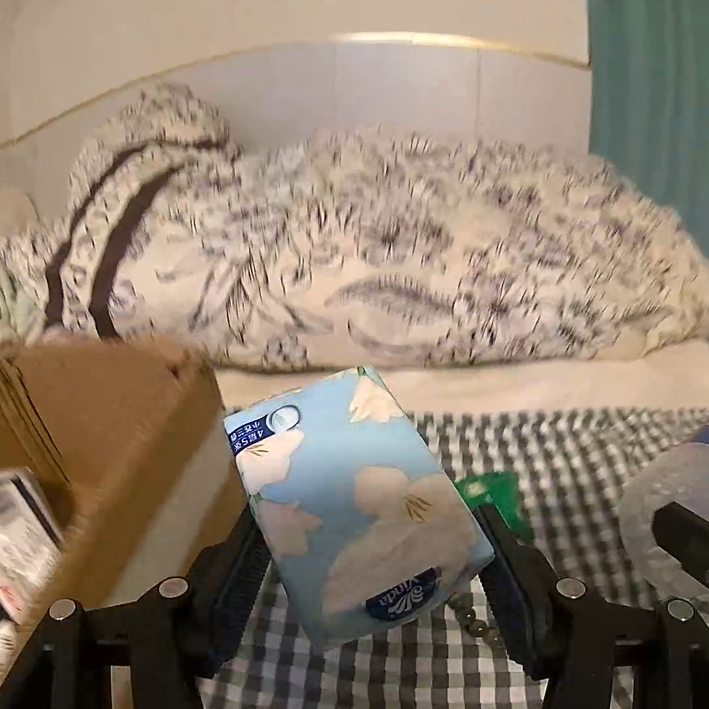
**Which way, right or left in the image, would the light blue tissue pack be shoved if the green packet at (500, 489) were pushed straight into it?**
left

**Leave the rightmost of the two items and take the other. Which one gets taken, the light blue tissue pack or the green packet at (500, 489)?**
the light blue tissue pack

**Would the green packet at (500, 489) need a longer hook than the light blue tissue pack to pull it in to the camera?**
yes

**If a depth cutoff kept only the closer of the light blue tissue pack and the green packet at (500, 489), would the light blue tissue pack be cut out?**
no

